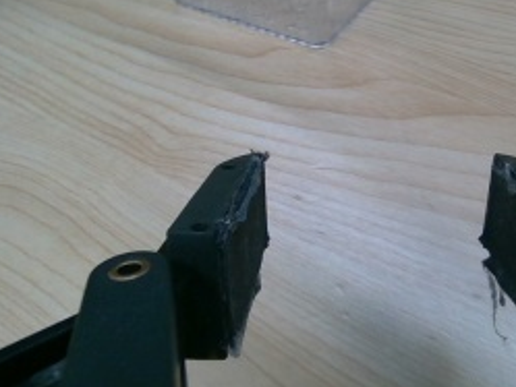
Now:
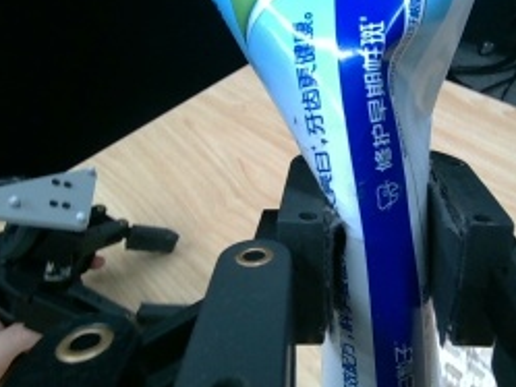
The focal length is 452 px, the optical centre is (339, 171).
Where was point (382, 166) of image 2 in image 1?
moved
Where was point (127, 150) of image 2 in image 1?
out of view
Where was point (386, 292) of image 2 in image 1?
moved
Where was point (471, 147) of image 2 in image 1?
out of view
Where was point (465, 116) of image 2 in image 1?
out of view
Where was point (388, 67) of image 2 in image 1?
moved
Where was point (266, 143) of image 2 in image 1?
out of view
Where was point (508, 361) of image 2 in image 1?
on the gripper
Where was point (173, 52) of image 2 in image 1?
out of view
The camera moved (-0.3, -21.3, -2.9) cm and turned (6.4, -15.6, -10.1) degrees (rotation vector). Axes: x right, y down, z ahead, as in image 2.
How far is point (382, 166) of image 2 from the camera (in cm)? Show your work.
In image 1: it moved, so can't triangulate
Estimated depth: about 7.9 cm
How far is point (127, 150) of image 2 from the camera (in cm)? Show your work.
In image 1: out of view, so can't triangulate
Estimated depth: about 51.9 cm
